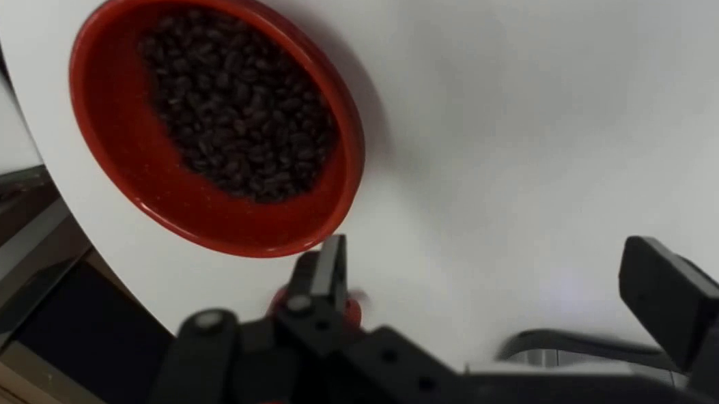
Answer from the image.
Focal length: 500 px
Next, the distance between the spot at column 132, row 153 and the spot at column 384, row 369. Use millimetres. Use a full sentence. The direct distance between the spot at column 132, row 153 and the spot at column 384, row 369 works out to 283 mm.
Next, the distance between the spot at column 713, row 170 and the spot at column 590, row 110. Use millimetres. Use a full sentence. The direct distance between the spot at column 713, row 170 and the spot at column 590, row 110 works out to 75 mm.
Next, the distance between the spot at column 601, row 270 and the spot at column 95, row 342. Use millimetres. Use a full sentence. The direct distance between the spot at column 601, row 270 and the spot at column 95, row 342 works out to 804 mm.
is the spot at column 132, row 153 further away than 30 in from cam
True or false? false
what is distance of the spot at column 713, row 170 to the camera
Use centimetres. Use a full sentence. The spot at column 713, row 170 sits 26 cm from the camera.
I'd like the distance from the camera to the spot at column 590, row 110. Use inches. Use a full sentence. Along the camera's viewing axis, the spot at column 590, row 110 is 10 in out.
